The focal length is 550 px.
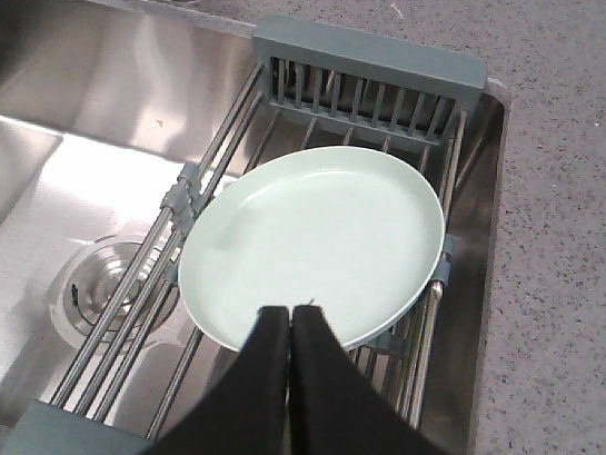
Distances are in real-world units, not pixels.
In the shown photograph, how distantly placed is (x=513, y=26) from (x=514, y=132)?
0.135 m

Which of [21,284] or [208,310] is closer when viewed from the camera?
[208,310]

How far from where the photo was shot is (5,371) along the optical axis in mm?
488

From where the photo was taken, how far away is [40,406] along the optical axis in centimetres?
24.0

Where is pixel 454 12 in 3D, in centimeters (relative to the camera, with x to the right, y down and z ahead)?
(13.6, -19.4, 49.0)

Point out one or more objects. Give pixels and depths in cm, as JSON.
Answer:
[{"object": "plate", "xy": [315, 238], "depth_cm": 39.5}]

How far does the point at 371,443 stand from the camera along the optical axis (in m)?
0.069

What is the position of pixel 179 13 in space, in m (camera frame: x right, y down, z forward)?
(-0.107, -0.185, 0.466)

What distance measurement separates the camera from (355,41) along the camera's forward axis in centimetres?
45.0

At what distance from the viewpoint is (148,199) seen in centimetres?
60.7

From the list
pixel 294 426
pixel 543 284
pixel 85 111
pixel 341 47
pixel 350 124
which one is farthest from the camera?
pixel 85 111

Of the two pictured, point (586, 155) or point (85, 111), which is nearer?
point (586, 155)

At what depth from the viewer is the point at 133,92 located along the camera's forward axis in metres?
0.564

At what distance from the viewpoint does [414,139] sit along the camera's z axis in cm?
48.2

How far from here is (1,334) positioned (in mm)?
508

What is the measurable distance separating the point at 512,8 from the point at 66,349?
51.4 cm

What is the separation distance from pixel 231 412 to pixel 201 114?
1.673 feet

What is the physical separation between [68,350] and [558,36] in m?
0.520
